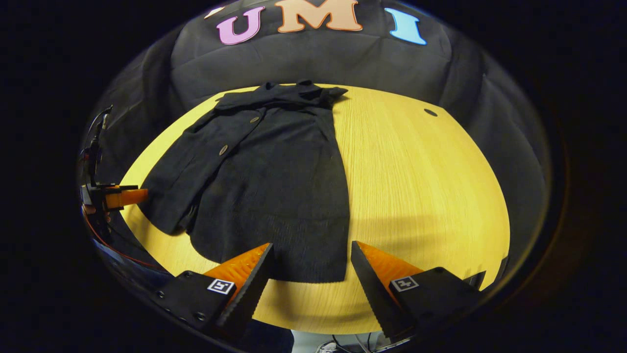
Please compute the straight-line distance between the spot at x=356, y=281 and the garment @ x=264, y=181. Round it. 15 cm
Please give distance of the spot at x=295, y=116 from the spot at x=416, y=222. Round it. 28 cm
From the camera's point of view, which is nearer: the spot at x=295, y=116 or the garment @ x=264, y=181? The garment @ x=264, y=181
